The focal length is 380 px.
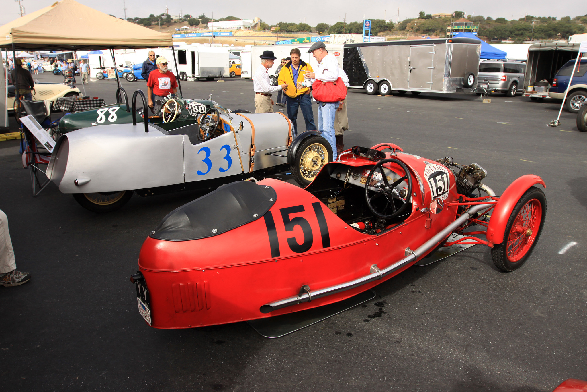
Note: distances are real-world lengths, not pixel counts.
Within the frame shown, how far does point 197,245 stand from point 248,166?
3164 mm

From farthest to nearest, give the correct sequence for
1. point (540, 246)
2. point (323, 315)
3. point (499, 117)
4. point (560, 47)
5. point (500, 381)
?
point (560, 47)
point (499, 117)
point (540, 246)
point (323, 315)
point (500, 381)

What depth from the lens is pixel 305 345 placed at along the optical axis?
2.75 meters

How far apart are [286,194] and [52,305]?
2.19 metres

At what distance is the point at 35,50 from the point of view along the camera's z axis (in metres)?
9.84

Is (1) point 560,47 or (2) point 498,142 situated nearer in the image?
(2) point 498,142

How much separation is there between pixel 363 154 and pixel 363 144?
5.37 metres

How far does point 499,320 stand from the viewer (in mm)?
3041

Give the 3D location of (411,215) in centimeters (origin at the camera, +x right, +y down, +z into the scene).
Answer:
(102, 17, 331)

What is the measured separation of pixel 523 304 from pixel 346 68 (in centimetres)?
2041

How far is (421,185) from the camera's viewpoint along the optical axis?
335cm

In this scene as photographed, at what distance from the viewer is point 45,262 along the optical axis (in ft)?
12.9

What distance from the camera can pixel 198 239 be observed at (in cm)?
253

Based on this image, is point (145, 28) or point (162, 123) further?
point (145, 28)

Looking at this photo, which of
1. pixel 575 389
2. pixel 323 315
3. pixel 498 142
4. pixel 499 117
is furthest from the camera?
pixel 499 117

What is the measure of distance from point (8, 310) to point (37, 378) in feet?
3.39

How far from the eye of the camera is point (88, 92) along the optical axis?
2225cm

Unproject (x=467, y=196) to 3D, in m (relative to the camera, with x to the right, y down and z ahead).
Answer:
(1.92, 0.01, 4.24)

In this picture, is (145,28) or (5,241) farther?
(145,28)

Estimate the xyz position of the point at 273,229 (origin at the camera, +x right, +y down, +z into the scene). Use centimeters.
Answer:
(-14, 23, 269)

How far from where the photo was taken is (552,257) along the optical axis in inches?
158

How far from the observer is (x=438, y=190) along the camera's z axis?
3.56 m

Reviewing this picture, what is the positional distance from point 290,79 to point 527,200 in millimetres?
5212
